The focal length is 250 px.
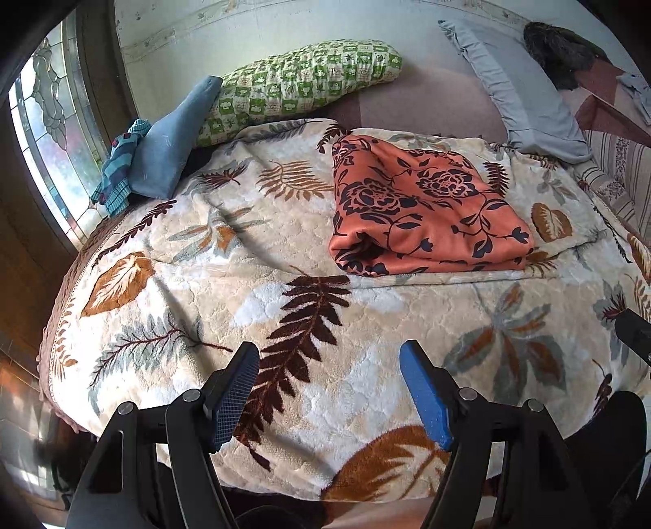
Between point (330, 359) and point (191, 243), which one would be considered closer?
point (330, 359)

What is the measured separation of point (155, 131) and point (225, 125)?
0.589 ft

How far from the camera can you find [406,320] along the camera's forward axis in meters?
0.228

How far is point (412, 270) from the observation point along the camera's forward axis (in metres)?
0.243

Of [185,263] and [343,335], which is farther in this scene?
[185,263]

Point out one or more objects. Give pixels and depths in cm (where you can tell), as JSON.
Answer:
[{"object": "green checked pillow", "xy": [301, 86], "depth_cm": 46.3}, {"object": "blue folded cloth", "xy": [171, 151], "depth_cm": 41.3}, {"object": "stained-glass window", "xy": [53, 134]}, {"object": "leaf-patterned blanket", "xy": [228, 285], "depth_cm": 26.0}]

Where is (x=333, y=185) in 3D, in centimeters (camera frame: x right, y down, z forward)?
(0.9, -15.5, 39.8)

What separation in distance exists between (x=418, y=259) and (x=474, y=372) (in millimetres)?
123

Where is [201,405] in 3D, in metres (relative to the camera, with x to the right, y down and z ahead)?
(-0.041, 0.041, 0.068)

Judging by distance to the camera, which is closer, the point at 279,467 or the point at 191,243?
the point at 279,467

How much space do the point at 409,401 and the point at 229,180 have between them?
1.507 feet

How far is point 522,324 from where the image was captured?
0.676 ft

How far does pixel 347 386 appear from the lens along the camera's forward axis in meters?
0.196

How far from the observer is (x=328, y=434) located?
17.3 centimetres

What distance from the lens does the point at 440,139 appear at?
52.7 cm

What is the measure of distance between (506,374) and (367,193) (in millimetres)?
225

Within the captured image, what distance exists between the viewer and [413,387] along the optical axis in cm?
9.2

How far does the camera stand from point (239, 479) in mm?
156
